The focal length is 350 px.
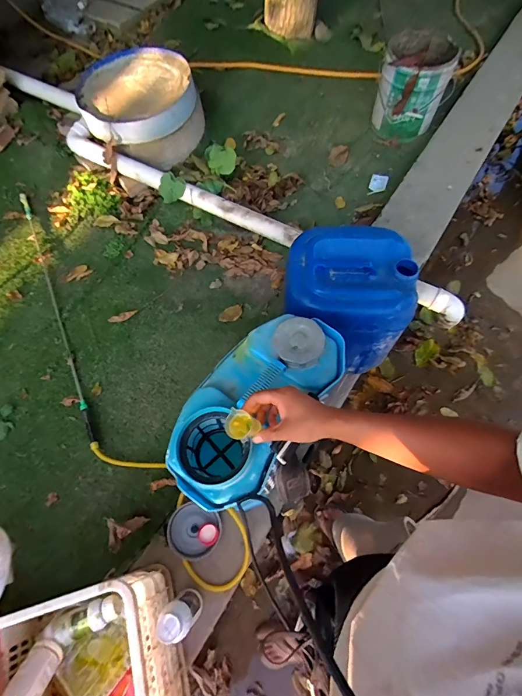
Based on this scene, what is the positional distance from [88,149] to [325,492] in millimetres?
1857

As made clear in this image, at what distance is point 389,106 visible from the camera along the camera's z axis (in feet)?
4.921

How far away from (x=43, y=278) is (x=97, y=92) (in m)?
0.850

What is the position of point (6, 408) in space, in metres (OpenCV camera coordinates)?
(-0.831, 0.197, 1.147)

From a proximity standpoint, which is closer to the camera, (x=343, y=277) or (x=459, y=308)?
(x=343, y=277)

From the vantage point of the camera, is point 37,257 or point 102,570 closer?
point 102,570

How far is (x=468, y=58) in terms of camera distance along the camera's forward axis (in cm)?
182.1

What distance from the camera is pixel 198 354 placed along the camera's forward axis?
1234mm

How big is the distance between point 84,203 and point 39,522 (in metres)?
1.285

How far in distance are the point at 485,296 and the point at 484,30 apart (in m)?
1.376

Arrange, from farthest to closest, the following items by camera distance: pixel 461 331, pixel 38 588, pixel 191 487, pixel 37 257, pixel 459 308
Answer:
pixel 461 331, pixel 37 257, pixel 459 308, pixel 38 588, pixel 191 487

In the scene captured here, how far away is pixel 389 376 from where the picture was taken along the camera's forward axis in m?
1.586

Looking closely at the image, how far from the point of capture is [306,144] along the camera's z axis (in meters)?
1.680

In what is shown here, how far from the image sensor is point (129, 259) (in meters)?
1.423

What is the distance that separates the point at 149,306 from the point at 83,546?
0.791 m

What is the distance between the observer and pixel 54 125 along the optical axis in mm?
1811

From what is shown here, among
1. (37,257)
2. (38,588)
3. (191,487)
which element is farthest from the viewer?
(37,257)

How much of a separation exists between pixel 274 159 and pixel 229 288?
73.3cm

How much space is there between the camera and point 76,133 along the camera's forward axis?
1.654 metres

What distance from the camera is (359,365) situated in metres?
1.032

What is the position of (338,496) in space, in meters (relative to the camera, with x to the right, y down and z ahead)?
(0.299, 0.570, 1.352)

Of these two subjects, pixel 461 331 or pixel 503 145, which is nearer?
pixel 461 331

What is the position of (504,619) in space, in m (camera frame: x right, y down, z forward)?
(0.169, 0.188, 0.244)
